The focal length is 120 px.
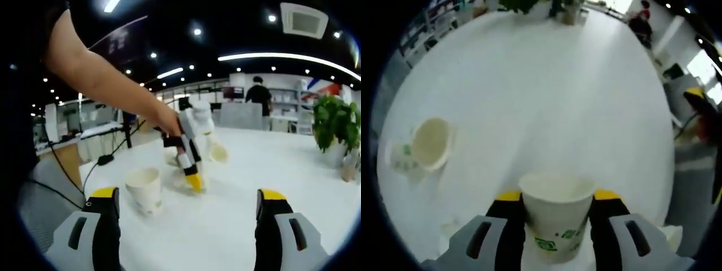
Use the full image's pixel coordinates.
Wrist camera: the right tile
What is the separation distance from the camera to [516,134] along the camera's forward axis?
0.157m

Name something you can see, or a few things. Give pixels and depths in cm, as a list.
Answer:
- white table (547,96): 18.2 cm

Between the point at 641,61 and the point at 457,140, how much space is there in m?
0.620

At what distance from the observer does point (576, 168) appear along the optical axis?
0.153 m

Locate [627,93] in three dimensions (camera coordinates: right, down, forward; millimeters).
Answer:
(165, -103, 218)

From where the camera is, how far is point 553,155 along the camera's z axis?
154mm

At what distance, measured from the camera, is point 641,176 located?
0.526ft

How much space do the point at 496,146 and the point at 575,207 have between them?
4.85 inches

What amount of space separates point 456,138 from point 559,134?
0.160m

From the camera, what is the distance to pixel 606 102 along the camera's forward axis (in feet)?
0.642

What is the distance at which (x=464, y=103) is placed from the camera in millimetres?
160

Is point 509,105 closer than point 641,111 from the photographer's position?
Yes

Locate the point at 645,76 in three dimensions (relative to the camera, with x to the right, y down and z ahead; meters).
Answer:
(0.306, -0.210, 0.273)

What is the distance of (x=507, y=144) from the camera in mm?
150

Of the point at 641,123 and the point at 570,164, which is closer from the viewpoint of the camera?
the point at 570,164

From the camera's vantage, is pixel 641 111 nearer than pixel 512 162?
No

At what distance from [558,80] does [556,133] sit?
3.97 inches

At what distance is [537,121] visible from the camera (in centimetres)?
16.6
